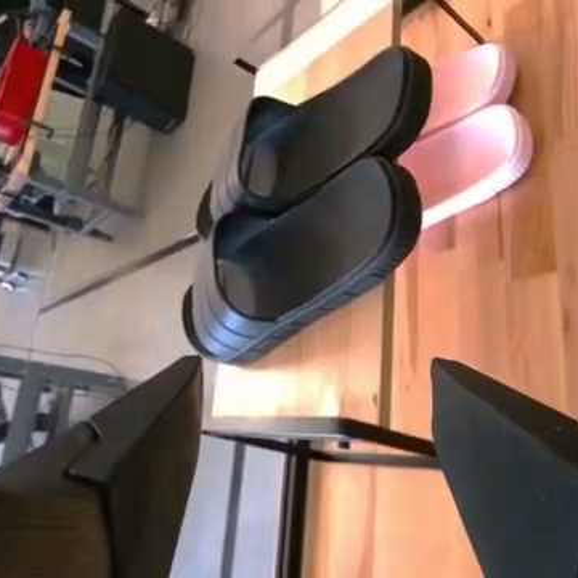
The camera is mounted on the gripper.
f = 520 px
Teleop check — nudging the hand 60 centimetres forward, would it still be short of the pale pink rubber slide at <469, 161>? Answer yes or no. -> no
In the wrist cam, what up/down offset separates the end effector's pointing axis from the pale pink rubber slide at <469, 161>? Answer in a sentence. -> In the end effector frame, the vertical misalignment between the approach axis and the pale pink rubber slide at <469, 161> is 0.8 centimetres up.
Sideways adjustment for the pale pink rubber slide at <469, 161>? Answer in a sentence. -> Measured left/right from the fingertips, the pale pink rubber slide at <469, 161> sits 16.3 centimetres right.
